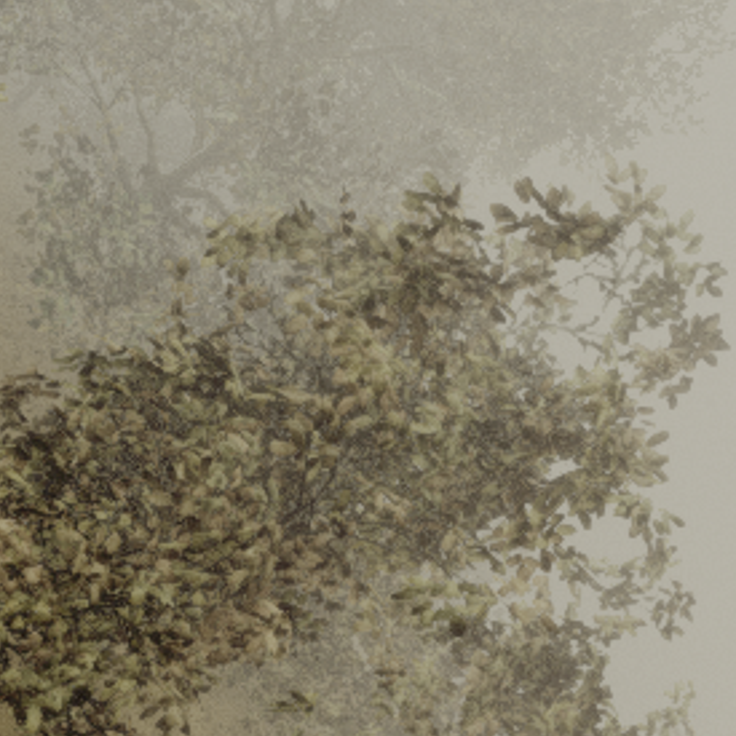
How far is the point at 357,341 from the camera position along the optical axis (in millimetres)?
5759

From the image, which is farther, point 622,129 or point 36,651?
point 622,129

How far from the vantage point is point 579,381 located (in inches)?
253

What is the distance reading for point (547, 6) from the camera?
670 inches

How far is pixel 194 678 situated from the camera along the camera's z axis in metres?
6.88

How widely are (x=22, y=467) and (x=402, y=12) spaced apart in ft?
58.5

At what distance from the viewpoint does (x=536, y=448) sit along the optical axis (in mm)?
6332

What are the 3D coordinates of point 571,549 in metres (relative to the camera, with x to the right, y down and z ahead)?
(1.61, 1.48, 6.69)

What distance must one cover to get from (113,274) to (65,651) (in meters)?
10.8

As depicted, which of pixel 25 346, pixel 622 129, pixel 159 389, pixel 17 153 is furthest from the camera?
pixel 17 153

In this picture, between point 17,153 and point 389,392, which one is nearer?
point 389,392

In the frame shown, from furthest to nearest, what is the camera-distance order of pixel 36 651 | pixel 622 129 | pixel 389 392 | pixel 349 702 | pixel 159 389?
pixel 622 129 → pixel 349 702 → pixel 159 389 → pixel 36 651 → pixel 389 392

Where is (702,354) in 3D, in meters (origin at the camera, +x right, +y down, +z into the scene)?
(2.96, -0.03, 7.93)

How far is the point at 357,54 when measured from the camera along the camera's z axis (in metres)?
20.1

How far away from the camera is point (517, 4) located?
17921 mm

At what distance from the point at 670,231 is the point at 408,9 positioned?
1615 centimetres

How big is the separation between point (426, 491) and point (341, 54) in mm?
15747

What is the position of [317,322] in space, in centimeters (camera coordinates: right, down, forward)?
(-35, -25, 594)

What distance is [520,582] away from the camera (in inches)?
203

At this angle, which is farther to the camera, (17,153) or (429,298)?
(17,153)

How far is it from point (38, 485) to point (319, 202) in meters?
11.3

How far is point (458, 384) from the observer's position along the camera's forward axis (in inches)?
259

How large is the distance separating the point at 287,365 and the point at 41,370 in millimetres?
7672
